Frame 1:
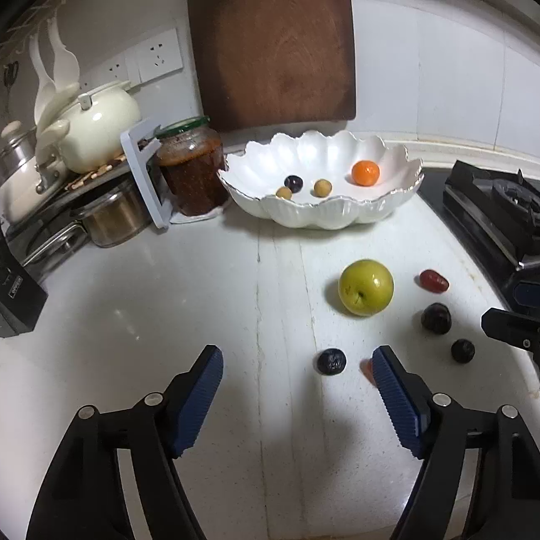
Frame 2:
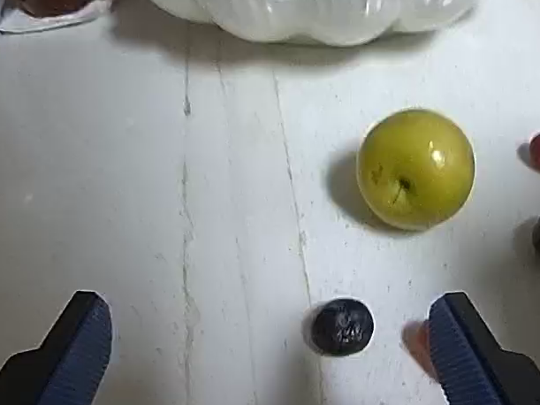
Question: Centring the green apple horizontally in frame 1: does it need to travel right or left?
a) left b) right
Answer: a)

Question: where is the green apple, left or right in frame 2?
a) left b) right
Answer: b)

